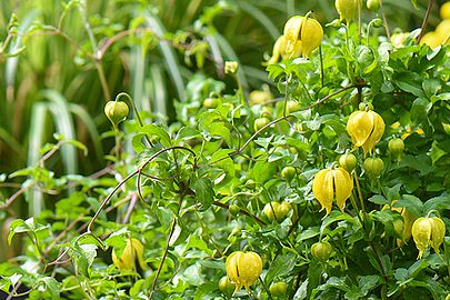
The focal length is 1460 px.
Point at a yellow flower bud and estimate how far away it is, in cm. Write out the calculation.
Position in the image: (332, 187)
Edges: (322, 207), (342, 169)
Span in the image = √((342 - 322)² + (207 - 169)²) = 43 px
True span ≈ 3.4 cm
Distance = focal length · true span / span in the image = 1460 · 3.4 / 43 = 115.4 cm
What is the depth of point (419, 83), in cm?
127.4
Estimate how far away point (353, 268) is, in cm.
124.4
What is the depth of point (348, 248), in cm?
123.7
